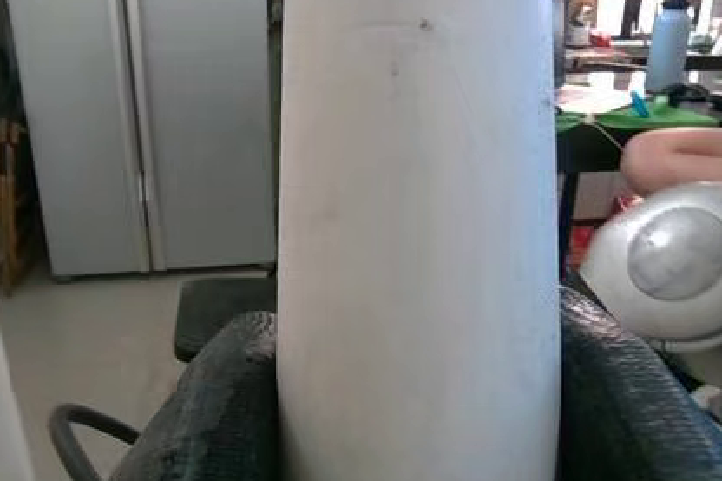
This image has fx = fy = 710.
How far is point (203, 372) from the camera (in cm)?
7.6
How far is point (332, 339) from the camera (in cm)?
6.8
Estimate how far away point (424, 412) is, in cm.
6.6
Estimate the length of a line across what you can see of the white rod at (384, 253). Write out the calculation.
Real size ≈ 2.8 cm
Edges: (282, 253), (556, 253)
Size in pixels = 556 − 282 = 274 px
